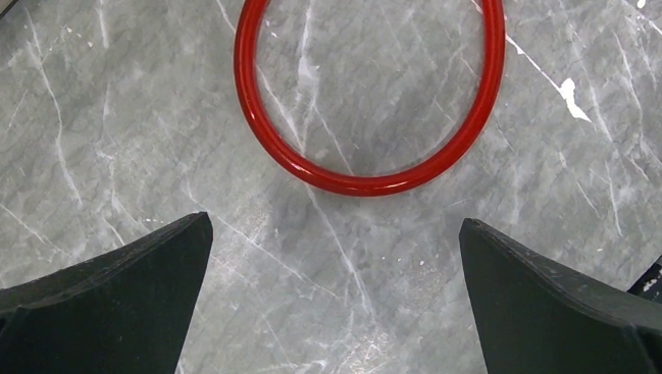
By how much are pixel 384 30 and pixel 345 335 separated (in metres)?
0.206

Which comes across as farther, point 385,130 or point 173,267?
point 385,130

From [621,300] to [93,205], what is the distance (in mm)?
299

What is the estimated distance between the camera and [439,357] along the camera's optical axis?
0.975ft

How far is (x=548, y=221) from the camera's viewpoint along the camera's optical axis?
0.293m

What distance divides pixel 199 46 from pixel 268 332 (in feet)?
0.638

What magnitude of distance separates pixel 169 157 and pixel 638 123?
1.044 ft

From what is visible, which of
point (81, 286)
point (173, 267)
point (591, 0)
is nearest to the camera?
point (81, 286)

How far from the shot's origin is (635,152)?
29.2 cm

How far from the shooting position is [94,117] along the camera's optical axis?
0.292m

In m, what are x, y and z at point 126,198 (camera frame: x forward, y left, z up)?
(0.294, 0.133, -0.007)

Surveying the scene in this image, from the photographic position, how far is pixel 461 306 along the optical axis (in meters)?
0.296

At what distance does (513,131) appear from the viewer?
11.47 inches

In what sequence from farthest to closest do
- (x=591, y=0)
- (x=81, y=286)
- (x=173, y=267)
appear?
(x=591, y=0)
(x=173, y=267)
(x=81, y=286)

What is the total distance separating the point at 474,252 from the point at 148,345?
0.094 meters

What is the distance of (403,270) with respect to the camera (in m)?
0.295

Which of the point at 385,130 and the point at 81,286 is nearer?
the point at 81,286

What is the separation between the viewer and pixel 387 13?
28.9 cm

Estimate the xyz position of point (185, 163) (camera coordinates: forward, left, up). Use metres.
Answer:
(0.293, 0.095, 0.016)

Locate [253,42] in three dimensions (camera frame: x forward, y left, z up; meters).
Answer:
(0.285, 0.050, 0.094)

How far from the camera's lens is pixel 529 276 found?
92mm
